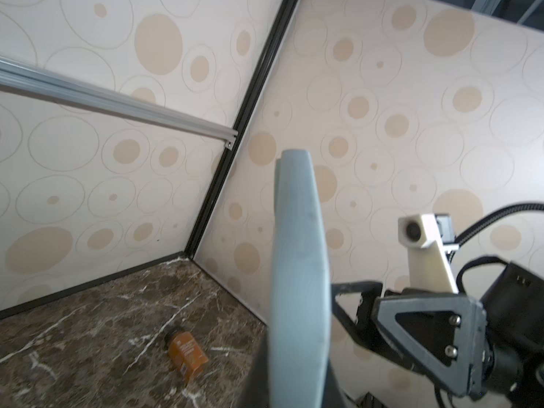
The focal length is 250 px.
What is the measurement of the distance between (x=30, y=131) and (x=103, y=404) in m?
0.533

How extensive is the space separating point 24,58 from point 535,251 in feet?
3.320

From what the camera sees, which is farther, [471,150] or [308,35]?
[308,35]

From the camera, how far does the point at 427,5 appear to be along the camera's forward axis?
58.0 cm

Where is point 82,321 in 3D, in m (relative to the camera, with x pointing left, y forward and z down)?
(0.397, 0.552, 0.232)

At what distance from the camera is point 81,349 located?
50.6 centimetres

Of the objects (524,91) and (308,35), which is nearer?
(524,91)

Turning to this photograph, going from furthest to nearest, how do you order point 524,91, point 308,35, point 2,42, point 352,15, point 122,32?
point 308,35 > point 352,15 > point 524,91 > point 122,32 > point 2,42

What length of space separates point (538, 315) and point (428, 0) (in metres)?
0.696

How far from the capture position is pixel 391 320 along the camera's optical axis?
174 mm

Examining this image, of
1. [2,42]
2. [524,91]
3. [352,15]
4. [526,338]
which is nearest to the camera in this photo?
[526,338]

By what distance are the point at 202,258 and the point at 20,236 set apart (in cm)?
51.5

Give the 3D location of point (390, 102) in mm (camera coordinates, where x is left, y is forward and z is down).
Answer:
(-319, 635, -253)

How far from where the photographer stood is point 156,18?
0.490 meters

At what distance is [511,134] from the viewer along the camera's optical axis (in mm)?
521

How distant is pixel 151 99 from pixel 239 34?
29.7cm

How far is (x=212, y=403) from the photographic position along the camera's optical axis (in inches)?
20.29

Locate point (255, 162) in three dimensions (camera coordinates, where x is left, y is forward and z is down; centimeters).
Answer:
(5.3, 82.6, -13.0)

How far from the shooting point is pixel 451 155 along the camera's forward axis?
0.578m

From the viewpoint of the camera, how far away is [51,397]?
0.431m

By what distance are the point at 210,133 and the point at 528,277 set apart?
706 mm

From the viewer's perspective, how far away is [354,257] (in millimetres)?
701

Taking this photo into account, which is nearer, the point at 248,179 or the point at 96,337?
the point at 96,337
